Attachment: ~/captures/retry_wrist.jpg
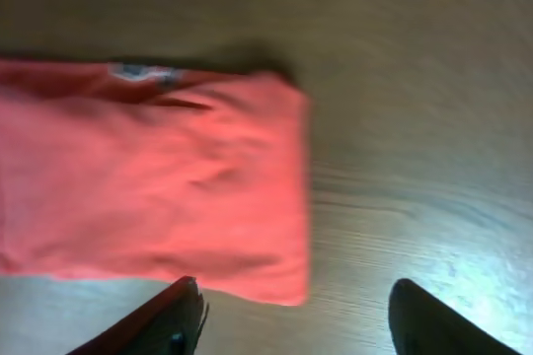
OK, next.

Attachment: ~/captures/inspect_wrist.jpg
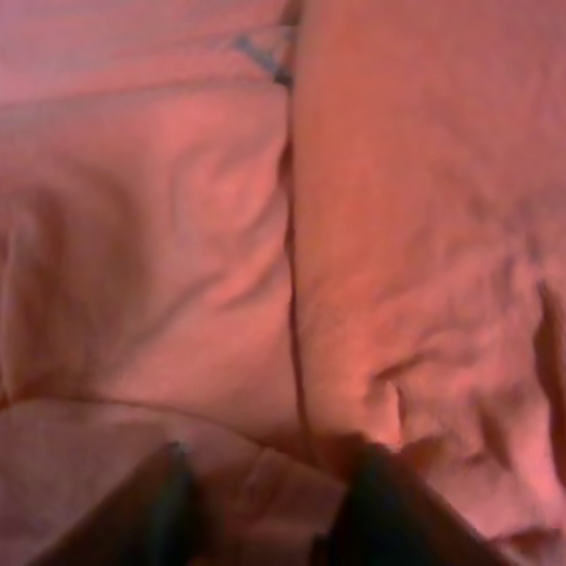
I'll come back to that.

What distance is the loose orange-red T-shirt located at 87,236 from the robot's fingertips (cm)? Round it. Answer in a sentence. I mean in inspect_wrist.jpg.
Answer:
From the end effector fingertips to the loose orange-red T-shirt located at 87,236 it is 7 centimetres.
